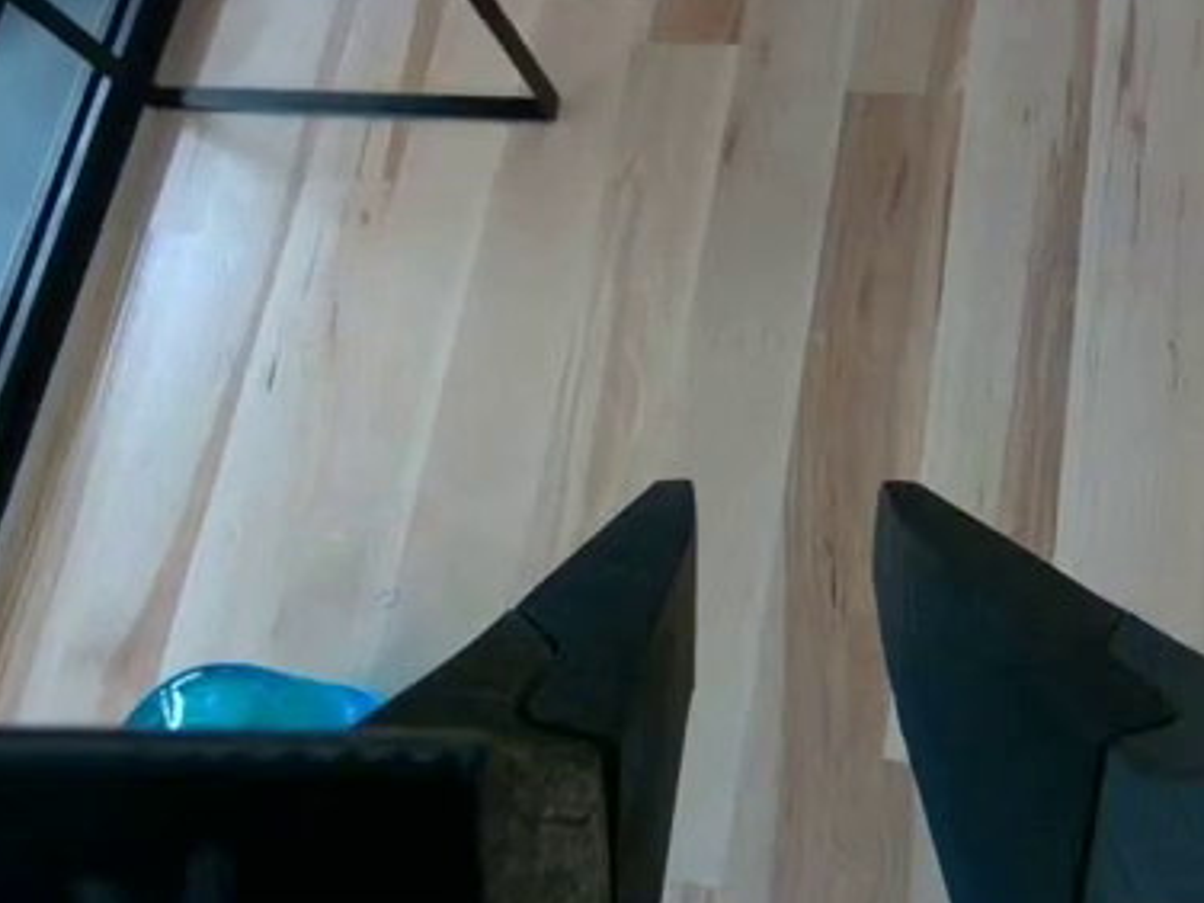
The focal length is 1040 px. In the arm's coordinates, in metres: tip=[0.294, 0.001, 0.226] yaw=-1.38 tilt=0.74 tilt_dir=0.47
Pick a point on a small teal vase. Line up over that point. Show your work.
Small teal vase: pixel (225, 696)
Spot straight below the gripper: (926, 668)
Offset right in the image ≈ -0.187 m
Offset up in the image ≈ -0.010 m
Image right, in the arm's axes = (cos(yaw), sin(yaw)) = (cos(-1.38), sin(-1.38)) = (0.190, -0.982)
Image up, in the arm's axes = (-sin(yaw), cos(yaw)) = (0.982, 0.190)
Move = offset right * image right + offset up * image up = -0.187 * (0.190, -0.982) + (-0.010) * (0.982, 0.190) = (-0.045, 0.182) m
New position = tip + move = (0.294, 0.001) + (-0.045, 0.182) = (0.249, 0.183) m
Distance to move = sqrt((-0.045)^2 + 0.182^2) = 0.187 m
Lined up already (within 0.02 m)? 0.187 >= 0.02, so no
